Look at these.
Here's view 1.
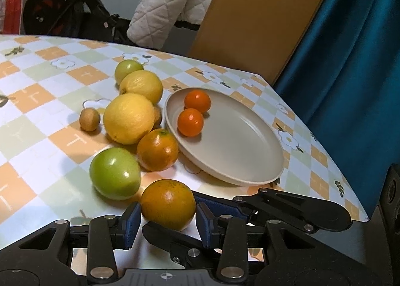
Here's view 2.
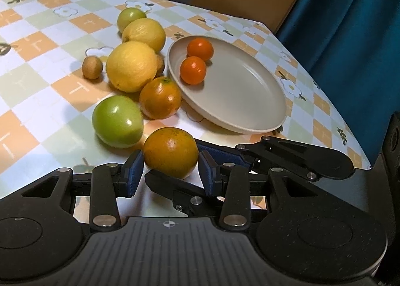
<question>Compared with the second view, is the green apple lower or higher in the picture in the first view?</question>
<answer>lower</answer>
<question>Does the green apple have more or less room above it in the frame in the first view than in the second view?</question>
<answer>more</answer>
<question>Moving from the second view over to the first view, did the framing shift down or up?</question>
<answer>up</answer>
